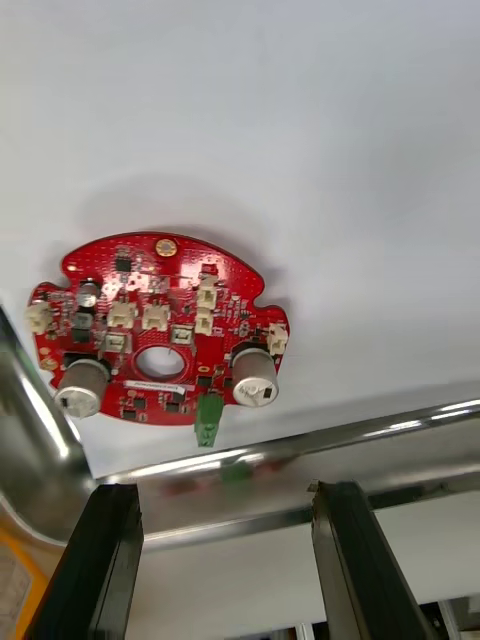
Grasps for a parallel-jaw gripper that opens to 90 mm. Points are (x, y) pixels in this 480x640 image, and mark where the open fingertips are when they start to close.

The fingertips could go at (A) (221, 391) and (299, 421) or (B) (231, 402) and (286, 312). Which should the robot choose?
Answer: B

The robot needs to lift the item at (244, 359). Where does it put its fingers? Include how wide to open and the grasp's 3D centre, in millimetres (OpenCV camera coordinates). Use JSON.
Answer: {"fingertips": [[208, 347], [293, 384]], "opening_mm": 38, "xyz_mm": [8, 21, 147]}

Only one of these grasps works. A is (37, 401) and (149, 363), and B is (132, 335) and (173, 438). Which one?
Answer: A

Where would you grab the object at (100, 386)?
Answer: [[33, 362], [136, 390]]

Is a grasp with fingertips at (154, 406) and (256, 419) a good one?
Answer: Yes

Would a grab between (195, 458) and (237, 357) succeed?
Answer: No

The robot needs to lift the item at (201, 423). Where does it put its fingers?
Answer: [[168, 406], [243, 417]]

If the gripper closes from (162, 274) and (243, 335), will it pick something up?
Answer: No

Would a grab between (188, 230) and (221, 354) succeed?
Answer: No

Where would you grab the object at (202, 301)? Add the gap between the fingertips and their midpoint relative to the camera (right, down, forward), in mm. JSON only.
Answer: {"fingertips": [[163, 298], [246, 306]], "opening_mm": 28, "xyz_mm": [-8, -3, 132]}

